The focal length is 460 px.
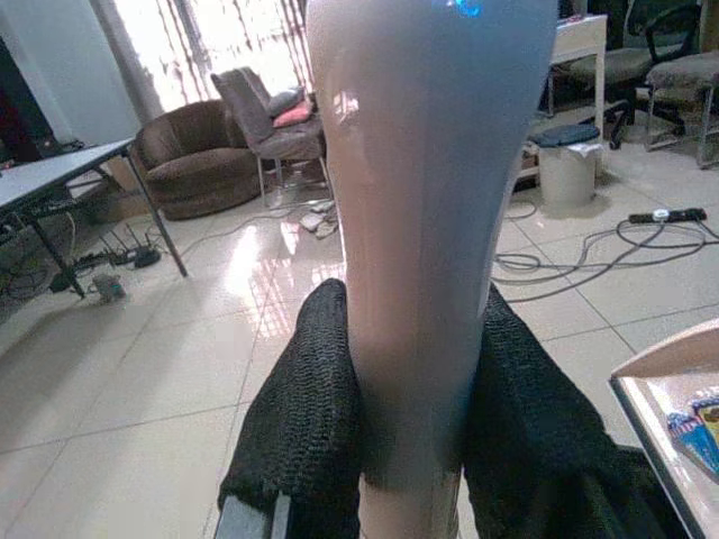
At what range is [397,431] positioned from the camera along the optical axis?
2.77 inches

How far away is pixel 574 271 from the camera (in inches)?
56.15

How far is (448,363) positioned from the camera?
0.06 meters

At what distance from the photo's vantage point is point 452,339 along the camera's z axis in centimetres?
6.2

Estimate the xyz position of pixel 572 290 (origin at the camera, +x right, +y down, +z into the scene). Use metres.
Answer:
(0.615, 0.057, 1.350)

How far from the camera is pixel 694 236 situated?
4.735 feet

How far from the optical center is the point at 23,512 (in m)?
1.10

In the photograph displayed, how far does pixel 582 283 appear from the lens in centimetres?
136.7

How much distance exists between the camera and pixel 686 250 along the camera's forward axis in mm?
1384

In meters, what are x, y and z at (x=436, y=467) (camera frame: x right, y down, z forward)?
(0.012, 0.033, 0.077)

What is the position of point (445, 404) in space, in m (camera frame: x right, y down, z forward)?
(0.012, 0.020, 0.068)

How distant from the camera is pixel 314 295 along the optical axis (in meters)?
0.09
